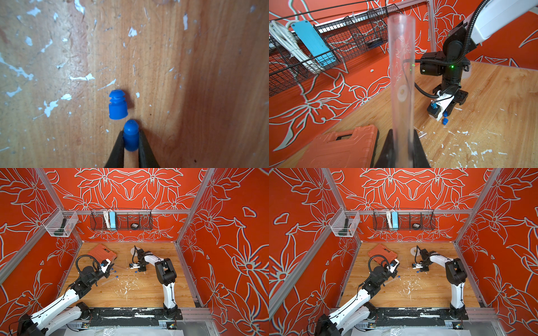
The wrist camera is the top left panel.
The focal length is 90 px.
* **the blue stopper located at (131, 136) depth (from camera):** 3.3 in
